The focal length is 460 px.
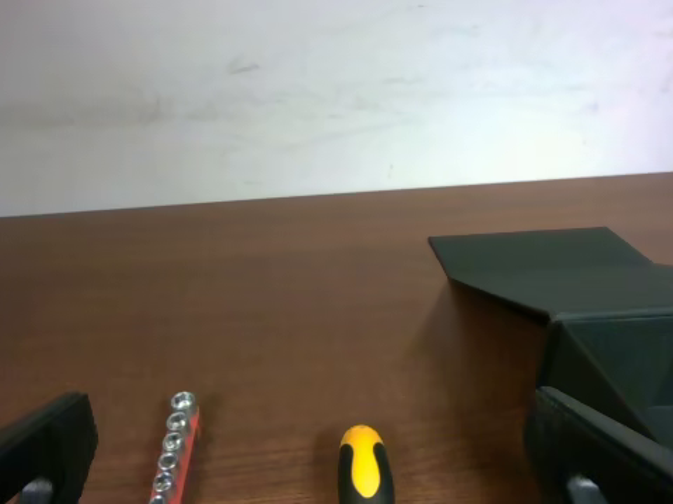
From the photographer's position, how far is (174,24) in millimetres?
493

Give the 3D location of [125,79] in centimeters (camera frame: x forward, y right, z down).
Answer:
(51.1, -24.4, -20.0)

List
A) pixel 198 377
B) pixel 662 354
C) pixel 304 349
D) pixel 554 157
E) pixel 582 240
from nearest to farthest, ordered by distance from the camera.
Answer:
pixel 662 354
pixel 198 377
pixel 304 349
pixel 582 240
pixel 554 157

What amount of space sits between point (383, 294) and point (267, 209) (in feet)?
0.746

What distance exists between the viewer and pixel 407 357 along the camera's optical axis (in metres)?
0.349

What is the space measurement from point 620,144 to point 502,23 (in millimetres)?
245

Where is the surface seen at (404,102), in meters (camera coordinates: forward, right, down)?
(0.569, 0.083, -0.185)

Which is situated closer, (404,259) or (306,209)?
(404,259)

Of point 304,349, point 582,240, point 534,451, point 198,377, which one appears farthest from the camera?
point 582,240

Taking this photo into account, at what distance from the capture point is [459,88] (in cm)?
57.0

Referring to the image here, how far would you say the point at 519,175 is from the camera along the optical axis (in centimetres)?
63.5

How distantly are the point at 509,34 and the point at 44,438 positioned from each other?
24.00 inches

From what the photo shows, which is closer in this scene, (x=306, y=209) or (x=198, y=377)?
(x=198, y=377)

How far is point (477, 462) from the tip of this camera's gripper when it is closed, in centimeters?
22.0

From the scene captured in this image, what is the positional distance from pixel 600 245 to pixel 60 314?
1.755 feet

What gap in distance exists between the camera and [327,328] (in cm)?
37.8

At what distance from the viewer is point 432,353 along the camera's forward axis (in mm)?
353

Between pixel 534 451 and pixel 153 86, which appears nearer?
pixel 534 451

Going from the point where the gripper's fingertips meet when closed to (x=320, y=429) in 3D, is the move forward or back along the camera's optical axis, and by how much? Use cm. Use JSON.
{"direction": "forward", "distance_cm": 19.8}

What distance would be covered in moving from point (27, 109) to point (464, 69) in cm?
52.2

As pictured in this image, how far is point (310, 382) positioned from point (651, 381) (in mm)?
217

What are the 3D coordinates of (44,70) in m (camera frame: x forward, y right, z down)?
(0.495, -0.331, -0.206)

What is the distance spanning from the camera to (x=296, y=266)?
1.508ft

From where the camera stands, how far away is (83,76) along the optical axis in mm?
503

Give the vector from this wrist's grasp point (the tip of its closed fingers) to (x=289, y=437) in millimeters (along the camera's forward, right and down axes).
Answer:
(192, -24, 84)

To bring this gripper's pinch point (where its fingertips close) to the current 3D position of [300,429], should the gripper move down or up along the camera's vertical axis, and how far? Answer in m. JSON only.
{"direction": "down", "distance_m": 0.081}

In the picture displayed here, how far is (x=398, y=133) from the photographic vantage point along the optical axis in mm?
586
